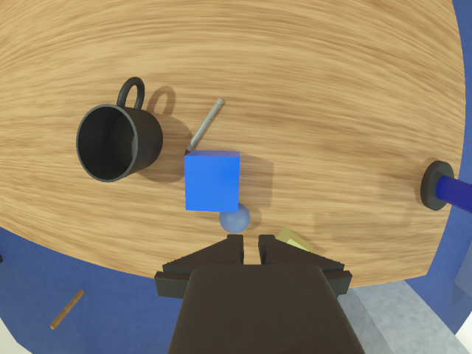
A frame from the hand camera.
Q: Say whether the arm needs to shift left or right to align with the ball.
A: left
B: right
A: A
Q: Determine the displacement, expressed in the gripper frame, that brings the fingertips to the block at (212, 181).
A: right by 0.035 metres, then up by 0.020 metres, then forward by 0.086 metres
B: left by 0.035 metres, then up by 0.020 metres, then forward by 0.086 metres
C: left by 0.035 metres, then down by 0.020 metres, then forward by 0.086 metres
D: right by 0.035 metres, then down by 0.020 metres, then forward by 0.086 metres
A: B
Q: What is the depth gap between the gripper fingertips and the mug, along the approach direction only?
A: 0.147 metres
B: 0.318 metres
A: A
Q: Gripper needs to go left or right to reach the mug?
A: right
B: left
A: B
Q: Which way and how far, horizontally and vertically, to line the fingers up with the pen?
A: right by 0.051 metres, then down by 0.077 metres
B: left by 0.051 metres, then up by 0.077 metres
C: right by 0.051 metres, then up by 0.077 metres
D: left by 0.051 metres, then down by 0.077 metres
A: B
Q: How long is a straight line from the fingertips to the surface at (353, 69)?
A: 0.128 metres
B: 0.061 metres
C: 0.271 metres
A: C
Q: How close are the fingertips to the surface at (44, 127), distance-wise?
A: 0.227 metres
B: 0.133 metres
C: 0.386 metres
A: C
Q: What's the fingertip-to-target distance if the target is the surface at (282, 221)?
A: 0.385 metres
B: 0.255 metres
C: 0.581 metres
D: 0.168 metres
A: D
